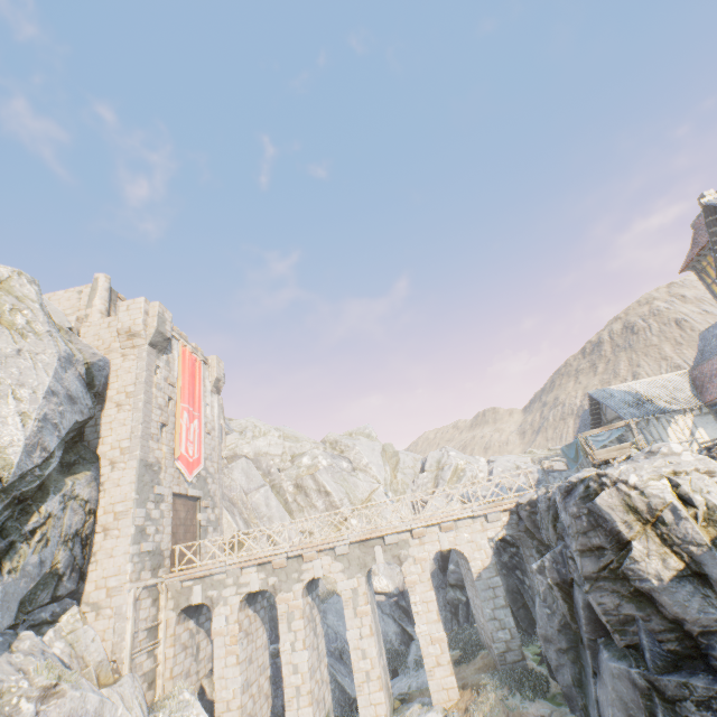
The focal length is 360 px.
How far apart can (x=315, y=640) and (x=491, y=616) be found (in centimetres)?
834

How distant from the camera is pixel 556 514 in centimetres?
1299

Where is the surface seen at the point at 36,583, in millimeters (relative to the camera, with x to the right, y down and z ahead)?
(-10830, 7553, 12055)

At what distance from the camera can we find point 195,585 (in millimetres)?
17125

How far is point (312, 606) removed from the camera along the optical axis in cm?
1789

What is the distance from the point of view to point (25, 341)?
13.5 m

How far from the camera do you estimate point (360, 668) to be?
15.1 m

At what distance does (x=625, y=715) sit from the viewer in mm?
9172

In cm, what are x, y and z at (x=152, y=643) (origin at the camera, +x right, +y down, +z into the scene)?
(-904, 1254, 1577)

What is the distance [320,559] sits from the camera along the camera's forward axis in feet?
55.7

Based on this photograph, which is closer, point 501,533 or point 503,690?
point 503,690

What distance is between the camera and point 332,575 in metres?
16.7

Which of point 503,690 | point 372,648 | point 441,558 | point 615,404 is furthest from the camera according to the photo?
point 441,558

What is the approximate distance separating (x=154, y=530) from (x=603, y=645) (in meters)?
18.4

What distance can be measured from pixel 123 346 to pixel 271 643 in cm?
1921

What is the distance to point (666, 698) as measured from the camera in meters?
8.34

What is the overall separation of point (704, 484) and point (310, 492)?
30000mm

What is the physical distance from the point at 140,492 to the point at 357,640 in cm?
1201

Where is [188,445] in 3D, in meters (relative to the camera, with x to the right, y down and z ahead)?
(-10.35, 5.29, 21.86)

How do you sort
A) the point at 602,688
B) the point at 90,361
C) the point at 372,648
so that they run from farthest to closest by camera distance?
the point at 90,361 → the point at 372,648 → the point at 602,688

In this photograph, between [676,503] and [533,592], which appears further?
[533,592]

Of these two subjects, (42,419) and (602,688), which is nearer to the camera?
(602,688)

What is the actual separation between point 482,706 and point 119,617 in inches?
573
